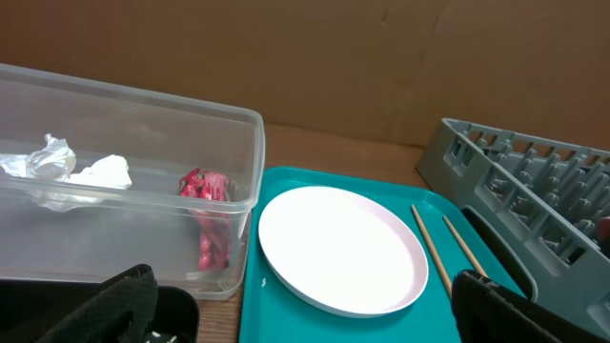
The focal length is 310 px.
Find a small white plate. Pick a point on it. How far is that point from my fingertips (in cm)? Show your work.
Where the fingertips would meet: pixel (302, 282), depth ≈ 9.5 cm
Small white plate: pixel (344, 251), depth ≈ 34.3 cm
Forward = object depth - fingertip depth = 34.3 - 9.5 = 24.8 cm
Right of the fingertips ≈ 4.3 cm
Down from the fingertips ≈ 5.3 cm
Total distance = sqrt(forward^2 + right^2 + down^2) = sqrt(24.8^2 + 4.3^2 + 5.3^2) = 25.7 cm
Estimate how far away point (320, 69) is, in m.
0.569
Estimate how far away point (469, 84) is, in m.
0.619
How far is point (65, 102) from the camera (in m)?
0.330
